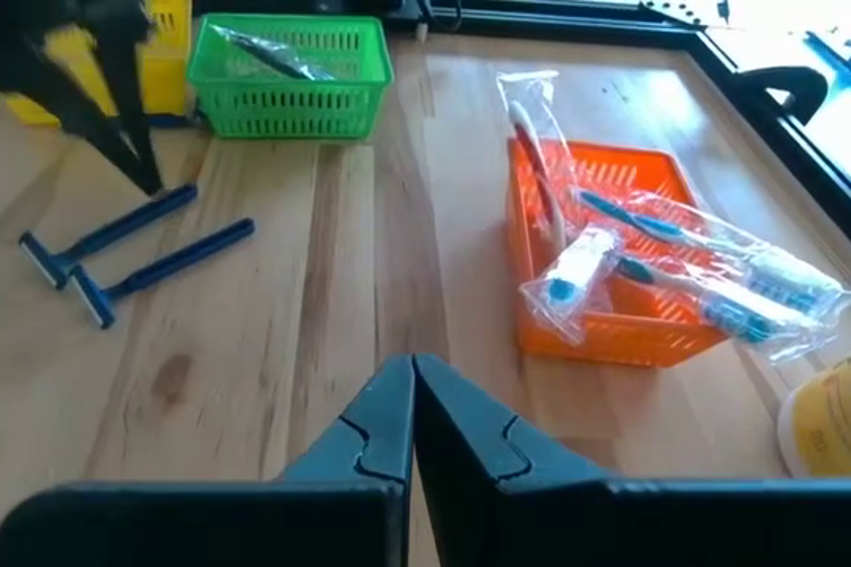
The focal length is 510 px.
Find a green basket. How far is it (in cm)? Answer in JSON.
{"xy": [256, 103], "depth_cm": 39.3}
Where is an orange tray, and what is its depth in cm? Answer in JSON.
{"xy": [648, 333], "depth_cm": 25.8}
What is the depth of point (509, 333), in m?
0.309
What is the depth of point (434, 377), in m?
0.090
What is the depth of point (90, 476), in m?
0.239
